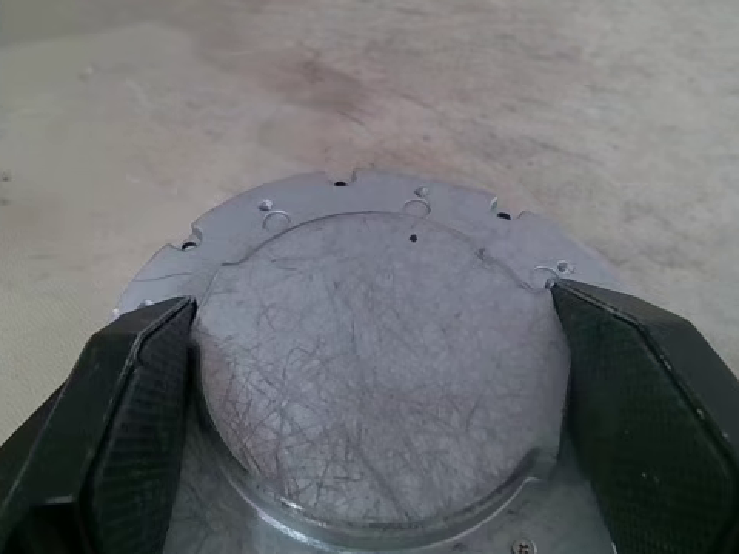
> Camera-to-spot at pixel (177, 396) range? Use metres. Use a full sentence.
The image puts the spot at pixel (177, 396) at a depth of 0.088 m.
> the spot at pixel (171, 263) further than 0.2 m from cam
No
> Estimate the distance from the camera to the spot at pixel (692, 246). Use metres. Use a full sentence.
In this image, the depth of the spot at pixel (692, 246) is roughly 0.156 m.
